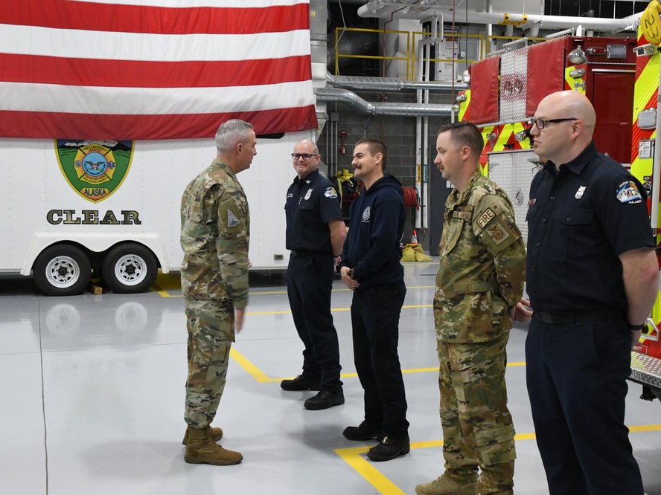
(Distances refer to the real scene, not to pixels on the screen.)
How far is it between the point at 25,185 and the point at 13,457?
23.1 feet

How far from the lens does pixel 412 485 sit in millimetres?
4618

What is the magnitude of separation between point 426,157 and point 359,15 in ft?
12.2

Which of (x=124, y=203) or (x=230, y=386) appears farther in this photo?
(x=124, y=203)

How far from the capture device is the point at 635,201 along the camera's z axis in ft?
10.3

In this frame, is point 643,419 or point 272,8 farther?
point 272,8

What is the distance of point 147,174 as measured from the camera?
1176 cm

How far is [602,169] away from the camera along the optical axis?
3.25 m

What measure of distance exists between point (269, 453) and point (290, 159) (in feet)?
25.0

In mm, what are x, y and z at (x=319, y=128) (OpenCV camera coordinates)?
(-199, -2191, 13804)

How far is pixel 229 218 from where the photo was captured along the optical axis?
4796 millimetres

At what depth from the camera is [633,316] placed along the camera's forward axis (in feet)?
10.5

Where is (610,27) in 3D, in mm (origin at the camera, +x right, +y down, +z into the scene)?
(6502, -5134, 17419)

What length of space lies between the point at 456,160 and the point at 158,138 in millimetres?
8494

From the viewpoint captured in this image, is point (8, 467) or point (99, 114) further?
point (99, 114)

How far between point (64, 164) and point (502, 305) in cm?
919

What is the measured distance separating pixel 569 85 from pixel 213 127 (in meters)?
5.98

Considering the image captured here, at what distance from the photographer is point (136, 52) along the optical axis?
11557 mm

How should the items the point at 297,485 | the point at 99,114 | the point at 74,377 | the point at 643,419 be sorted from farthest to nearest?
the point at 99,114, the point at 74,377, the point at 643,419, the point at 297,485

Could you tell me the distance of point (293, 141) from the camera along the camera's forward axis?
40.1ft

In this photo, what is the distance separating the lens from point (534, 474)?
4.84 meters

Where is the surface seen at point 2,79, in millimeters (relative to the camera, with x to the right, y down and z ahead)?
(-4810, -2473, 10967)

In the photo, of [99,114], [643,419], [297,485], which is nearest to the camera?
[297,485]
